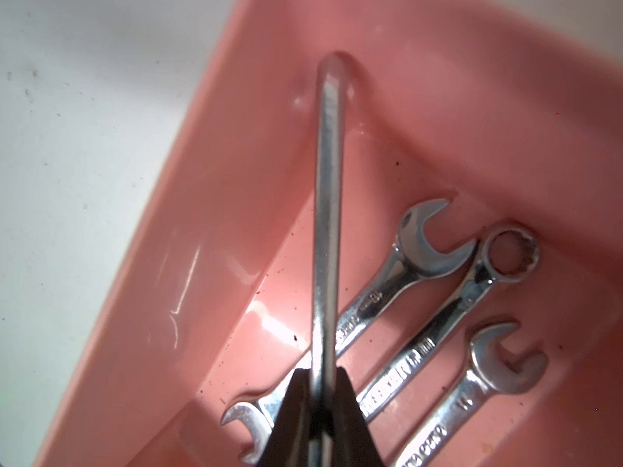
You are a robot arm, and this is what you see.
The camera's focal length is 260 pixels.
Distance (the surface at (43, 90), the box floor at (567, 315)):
33.0 centimetres
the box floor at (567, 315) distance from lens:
11.2 centimetres
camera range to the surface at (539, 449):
11.0 centimetres
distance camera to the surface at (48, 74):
18.0 centimetres
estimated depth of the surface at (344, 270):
13.6 centimetres
